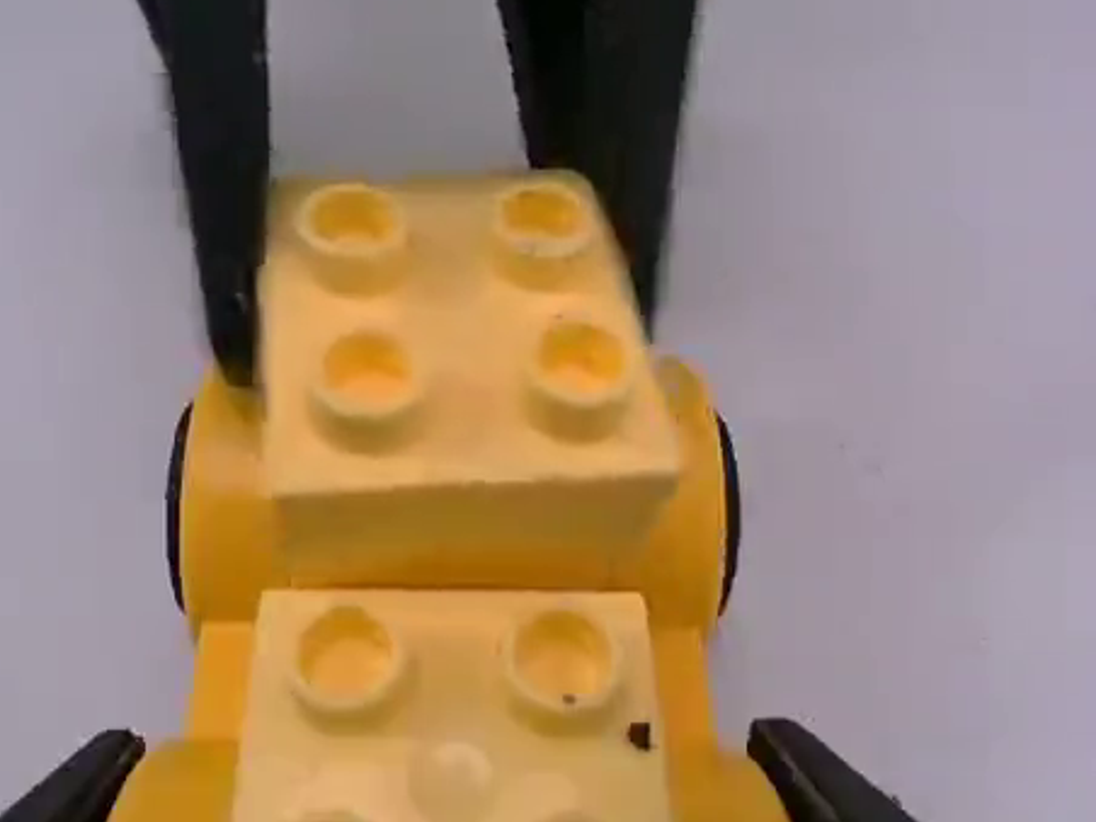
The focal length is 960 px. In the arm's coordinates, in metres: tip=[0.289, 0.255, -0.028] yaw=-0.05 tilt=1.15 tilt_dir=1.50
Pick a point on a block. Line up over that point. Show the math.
Block: at (454, 820)
Going straight down, the gripper lands at: (456, 781)
Offset right in the image ≈ -0.001 m
Offset up in the image ≈ -0.012 m
Image right, in the arm's axes = (cos(yaw), sin(yaw)) = (cos(-0.05), sin(-0.05)) = (0.999, -0.050)
Image up, in the arm's axes = (-sin(yaw), cos(yaw)) = (0.050, 0.999)
Move = offset right × image right + offset up × image up = -0.001 × (0.999, -0.050) + (-0.012) × (0.050, 0.999) = (-0.002, -0.012) m
Target = tip + move = (0.289, 0.255) + (-0.002, -0.012) = (0.287, 0.243) m
Distance to move = √((-0.002)² + (-0.012)²) = 0.012 m
Lined up before the move (within 0.02 m)? 0.012 < 0.02, so yes
